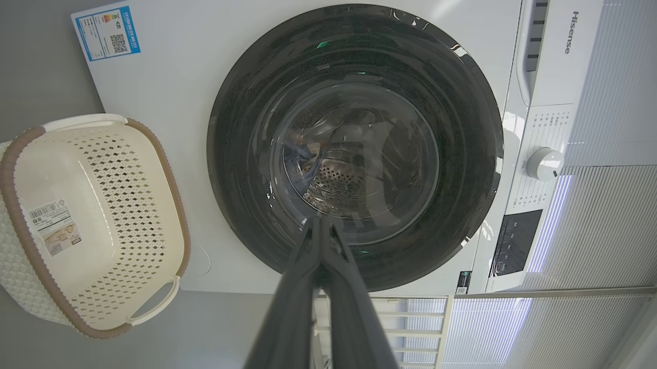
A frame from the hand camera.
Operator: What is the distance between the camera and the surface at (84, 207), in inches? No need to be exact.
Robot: 16 in or so.
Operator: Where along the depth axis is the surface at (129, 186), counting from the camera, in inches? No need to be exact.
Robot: That's 17 in.
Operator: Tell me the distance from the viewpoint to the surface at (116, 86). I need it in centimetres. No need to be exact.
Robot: I'd say 41 cm.
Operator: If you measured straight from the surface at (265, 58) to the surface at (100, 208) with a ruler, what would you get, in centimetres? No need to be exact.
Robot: My estimate is 40 cm.
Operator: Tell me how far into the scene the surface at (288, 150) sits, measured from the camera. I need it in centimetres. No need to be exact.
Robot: It's 44 cm away.
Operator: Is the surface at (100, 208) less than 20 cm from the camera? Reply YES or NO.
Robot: NO
